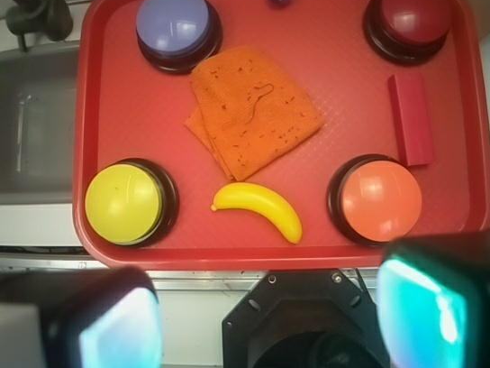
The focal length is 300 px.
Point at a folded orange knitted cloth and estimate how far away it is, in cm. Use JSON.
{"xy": [254, 111], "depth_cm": 29.2}
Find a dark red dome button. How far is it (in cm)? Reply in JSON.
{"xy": [413, 13], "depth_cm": 28.2}
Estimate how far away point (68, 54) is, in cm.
31.6
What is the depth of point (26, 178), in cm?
30.5
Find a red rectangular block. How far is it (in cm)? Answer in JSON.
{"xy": [412, 119], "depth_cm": 29.2}
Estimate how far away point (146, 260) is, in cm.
27.3
